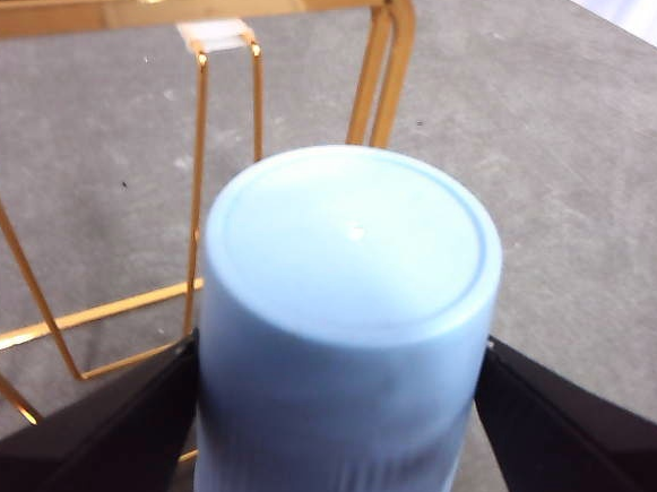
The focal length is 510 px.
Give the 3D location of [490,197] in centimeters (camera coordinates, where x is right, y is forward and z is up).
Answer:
(11.6, 36.8, 3.5)

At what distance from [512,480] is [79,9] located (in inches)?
4.76

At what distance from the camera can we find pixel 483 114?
0.452 m

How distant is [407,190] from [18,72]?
399 millimetres

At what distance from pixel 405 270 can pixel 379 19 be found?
0.068 meters

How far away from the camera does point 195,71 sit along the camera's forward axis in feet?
1.421

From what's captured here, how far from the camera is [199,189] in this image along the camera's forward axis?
1.060 feet

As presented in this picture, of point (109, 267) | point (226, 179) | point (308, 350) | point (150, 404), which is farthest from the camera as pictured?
point (226, 179)

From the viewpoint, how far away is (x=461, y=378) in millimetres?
96

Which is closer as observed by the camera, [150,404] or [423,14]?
[150,404]

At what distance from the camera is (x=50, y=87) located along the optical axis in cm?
38.5

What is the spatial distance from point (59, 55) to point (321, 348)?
43.5 cm

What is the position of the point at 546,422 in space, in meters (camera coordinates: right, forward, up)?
(0.040, 0.094, -0.032)

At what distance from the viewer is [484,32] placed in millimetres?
586

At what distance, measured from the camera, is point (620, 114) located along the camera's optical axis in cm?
48.8

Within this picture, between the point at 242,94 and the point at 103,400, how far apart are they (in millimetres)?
359

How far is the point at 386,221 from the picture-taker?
3.91 inches

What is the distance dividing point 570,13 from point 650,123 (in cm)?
27.5

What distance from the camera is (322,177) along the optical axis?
4.17 inches

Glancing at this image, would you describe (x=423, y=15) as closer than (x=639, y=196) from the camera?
No

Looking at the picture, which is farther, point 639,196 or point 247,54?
point 247,54

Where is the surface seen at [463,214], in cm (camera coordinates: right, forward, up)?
(2.7, 10.3, 0.6)

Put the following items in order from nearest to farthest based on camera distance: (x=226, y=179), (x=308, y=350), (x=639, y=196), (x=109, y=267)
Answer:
(x=308, y=350) → (x=109, y=267) → (x=226, y=179) → (x=639, y=196)
